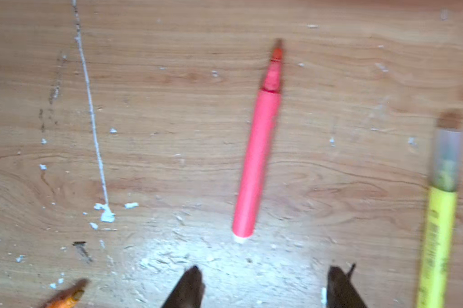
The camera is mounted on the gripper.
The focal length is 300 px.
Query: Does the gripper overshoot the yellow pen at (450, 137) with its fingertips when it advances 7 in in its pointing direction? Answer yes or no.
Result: Yes.
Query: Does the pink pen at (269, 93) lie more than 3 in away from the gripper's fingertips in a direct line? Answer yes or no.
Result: Yes.
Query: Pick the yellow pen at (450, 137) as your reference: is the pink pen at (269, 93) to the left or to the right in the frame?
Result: Left.
